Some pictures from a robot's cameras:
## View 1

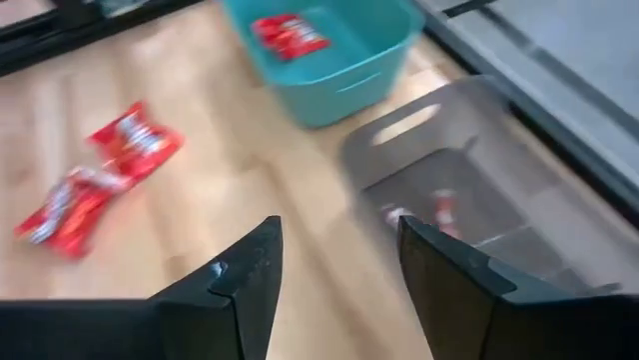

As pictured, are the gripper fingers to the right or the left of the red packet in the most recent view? Right
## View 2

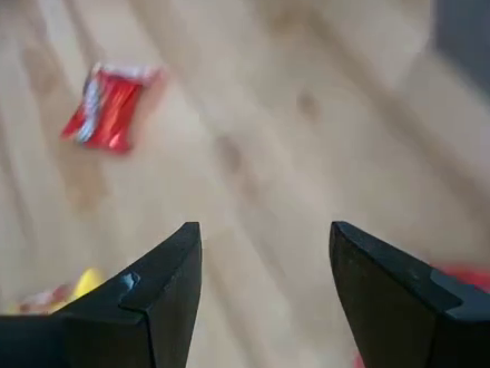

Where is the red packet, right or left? Left
